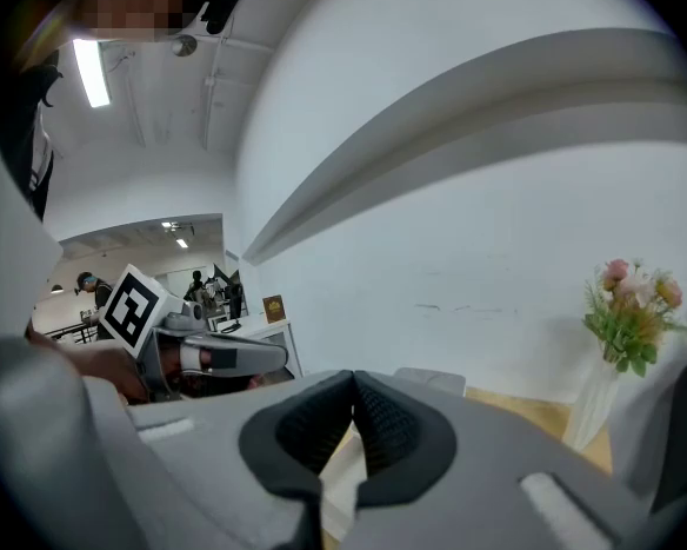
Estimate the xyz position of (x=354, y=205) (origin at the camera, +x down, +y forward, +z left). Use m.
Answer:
(-0.282, 0.695, -0.043)

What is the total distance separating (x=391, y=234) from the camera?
1.897 ft

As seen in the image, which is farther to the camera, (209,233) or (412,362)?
(209,233)

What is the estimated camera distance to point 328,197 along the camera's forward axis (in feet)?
2.69

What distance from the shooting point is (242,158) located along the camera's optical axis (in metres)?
1.68

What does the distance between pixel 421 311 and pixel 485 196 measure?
1.217ft

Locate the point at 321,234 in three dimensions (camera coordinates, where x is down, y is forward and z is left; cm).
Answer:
(-20.6, 90.3, 11.3)

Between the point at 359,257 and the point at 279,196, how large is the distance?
548mm

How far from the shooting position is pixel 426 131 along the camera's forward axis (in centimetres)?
40.9

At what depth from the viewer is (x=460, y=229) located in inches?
15.80

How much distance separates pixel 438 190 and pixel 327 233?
54.8 cm

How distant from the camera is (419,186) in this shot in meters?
0.47

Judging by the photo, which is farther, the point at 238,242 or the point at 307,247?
the point at 238,242

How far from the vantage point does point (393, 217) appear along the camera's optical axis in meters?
0.56

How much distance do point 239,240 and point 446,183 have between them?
7.965 ft

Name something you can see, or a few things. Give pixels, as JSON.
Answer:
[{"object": "lid", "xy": [429, 380]}]

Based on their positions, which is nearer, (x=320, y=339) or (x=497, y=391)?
(x=497, y=391)

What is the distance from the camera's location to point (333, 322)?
0.92 meters
